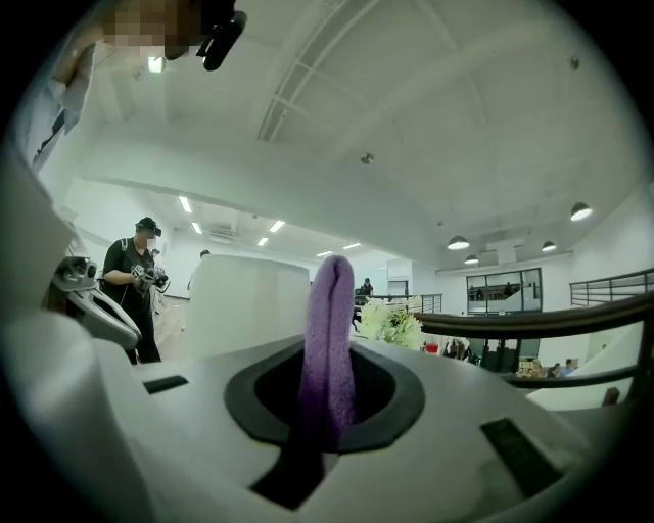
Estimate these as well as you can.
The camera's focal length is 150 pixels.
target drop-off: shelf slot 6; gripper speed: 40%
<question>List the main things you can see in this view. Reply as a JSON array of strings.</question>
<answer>["purple cloth", "black-rimmed opening", "person in dark clothes and a cap", "pale flowers", "dark railing", "ceiling lights", "white ceiling"]</answer>
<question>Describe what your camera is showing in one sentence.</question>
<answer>A fisheye view of a large white indoor space shows a purple fuzzy item standing upright in front of a dark-rimmed opening, with a person in dark clothes on the left and a dark railing on the right.</answer>
<question>Compare the depth of the purple cloth at (329,336) and the spot at pixel (394,188). Which is farther? Tell me briefly.</question>
<answer>Farther: the spot at pixel (394,188)</answer>
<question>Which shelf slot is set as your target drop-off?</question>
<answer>The target drop-off is shelf slot 6.</answer>
<question>In terms of distance from the camera, by what margin does the spot at pixel (249,238) exceed the spot at pixel (352,216)? Round it. Tell me briefly.</question>
<answer>2.8m more distance.</answer>
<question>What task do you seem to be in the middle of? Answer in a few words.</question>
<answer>Handling a purple cloth</answer>
